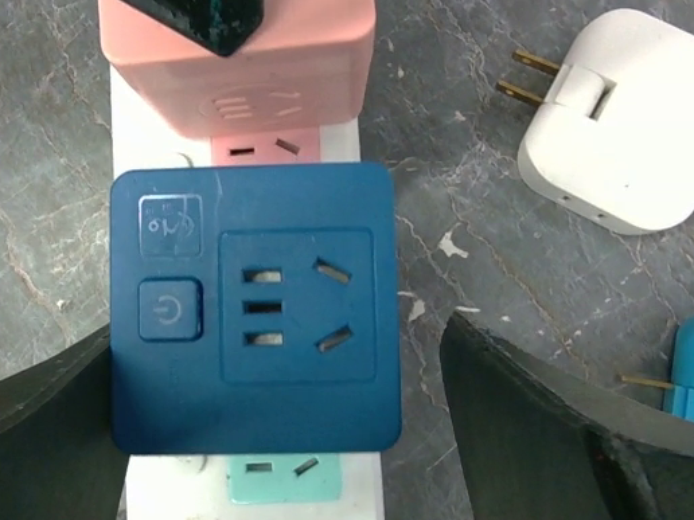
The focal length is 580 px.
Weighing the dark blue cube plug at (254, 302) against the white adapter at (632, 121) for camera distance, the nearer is the dark blue cube plug.
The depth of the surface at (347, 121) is 176 mm.
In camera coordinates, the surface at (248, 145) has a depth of 177 mm.
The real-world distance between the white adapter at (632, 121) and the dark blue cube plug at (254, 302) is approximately 144 mm.
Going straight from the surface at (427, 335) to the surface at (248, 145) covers 89 mm.
